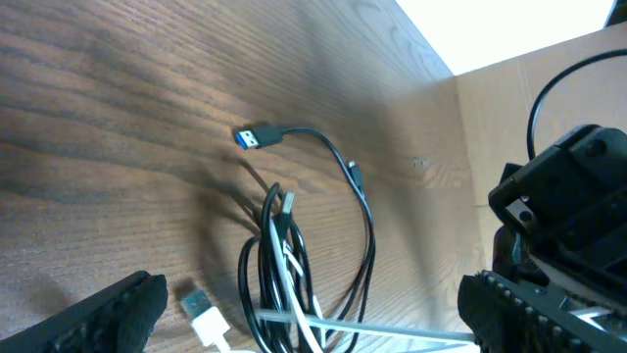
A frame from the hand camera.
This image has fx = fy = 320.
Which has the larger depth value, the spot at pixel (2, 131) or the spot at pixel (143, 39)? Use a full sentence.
Of the spot at pixel (2, 131) and the spot at pixel (143, 39), the one with the larger depth is the spot at pixel (143, 39).
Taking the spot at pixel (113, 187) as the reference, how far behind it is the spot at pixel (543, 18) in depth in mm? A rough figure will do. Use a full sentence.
From the viewpoint, the spot at pixel (543, 18) is farther than the spot at pixel (113, 187) by approximately 605 mm.
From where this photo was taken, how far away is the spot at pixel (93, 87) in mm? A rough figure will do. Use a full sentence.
From the lens, the spot at pixel (93, 87) is about 147 mm away.
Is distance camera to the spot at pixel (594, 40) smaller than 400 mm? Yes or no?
no
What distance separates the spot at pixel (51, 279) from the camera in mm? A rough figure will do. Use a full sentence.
The spot at pixel (51, 279) is at a depth of 124 mm.
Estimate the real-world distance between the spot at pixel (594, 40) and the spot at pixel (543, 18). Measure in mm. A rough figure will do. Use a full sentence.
A straight line from the spot at pixel (594, 40) to the spot at pixel (543, 18) would be 187 mm long.
